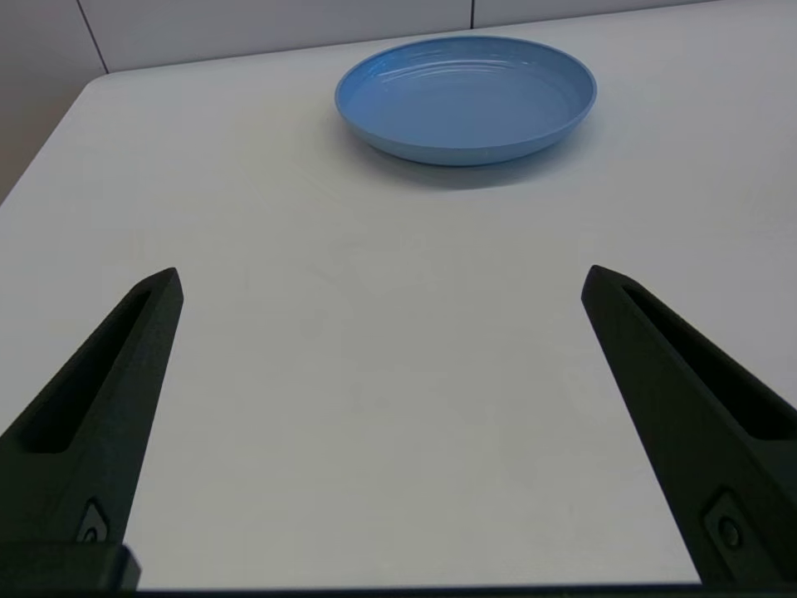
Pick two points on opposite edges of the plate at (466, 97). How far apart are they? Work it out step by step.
True size: about 19.7 cm
Edges: (335, 101), (594, 101)
Size in the image = 594 - 335 = 259 px
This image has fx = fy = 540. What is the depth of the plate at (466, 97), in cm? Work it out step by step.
Distance from the camera = focal length * true size / size in the image = 540 * 19.7 / 259 = 41.1 cm
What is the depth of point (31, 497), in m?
0.066
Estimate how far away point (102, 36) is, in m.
0.559
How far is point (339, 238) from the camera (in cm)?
34.4
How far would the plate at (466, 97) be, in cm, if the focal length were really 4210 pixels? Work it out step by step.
Distance from the camera = focal length * true size / size in the image = 4210 * 19.7 / 259 = 320.2 cm
